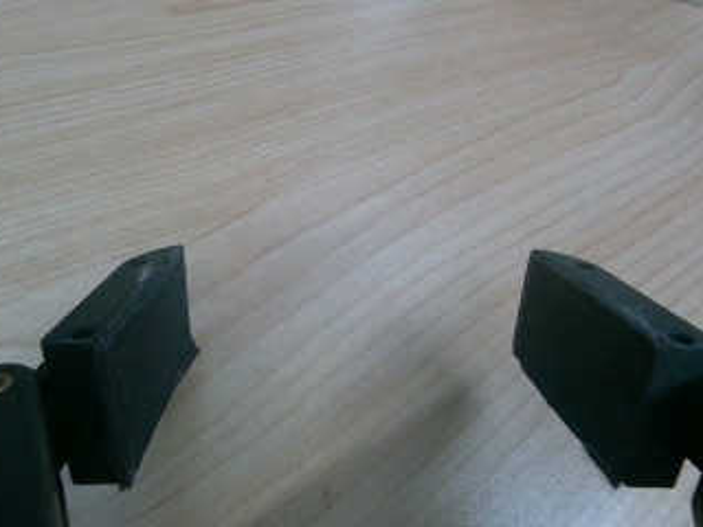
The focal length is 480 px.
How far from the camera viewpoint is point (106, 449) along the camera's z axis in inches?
2.44

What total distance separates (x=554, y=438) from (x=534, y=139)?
100mm

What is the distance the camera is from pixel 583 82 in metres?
0.191

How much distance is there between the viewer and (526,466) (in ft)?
0.356

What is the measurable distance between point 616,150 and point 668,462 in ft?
0.421

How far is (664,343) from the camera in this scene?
2.71 inches

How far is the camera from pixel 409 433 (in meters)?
0.107

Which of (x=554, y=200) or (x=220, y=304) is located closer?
(x=220, y=304)

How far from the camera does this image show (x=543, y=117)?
175 millimetres

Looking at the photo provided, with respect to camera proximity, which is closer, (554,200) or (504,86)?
(554,200)

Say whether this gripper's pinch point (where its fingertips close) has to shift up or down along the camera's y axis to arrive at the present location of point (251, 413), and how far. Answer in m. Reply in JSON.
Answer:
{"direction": "down", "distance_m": 0.025}

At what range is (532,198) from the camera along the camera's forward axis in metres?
0.153

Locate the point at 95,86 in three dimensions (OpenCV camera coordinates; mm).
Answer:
(-80, -55, 142)

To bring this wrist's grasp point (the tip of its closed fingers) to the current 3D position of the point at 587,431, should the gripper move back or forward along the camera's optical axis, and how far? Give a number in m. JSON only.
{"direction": "back", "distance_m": 0.031}

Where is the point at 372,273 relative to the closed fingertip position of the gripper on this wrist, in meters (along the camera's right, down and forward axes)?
(0.006, -0.005, 0.013)

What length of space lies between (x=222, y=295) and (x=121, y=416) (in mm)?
53

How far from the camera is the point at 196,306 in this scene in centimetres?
11.2

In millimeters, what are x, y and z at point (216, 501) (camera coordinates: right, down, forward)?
(-27, 47, 92)

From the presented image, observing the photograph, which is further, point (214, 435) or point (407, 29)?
point (407, 29)

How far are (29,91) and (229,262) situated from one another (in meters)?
0.086

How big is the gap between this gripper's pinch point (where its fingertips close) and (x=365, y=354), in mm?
15

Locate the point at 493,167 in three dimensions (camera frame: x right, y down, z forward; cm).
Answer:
(4.5, -3.1, 15.7)

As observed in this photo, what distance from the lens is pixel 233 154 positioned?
13.8 cm

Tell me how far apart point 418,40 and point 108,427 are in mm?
175

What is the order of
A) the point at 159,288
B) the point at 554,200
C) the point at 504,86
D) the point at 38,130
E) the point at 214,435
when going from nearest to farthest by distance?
1. the point at 159,288
2. the point at 214,435
3. the point at 38,130
4. the point at 554,200
5. the point at 504,86

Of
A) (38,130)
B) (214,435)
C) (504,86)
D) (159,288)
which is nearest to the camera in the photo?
(159,288)

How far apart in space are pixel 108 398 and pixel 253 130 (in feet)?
0.338
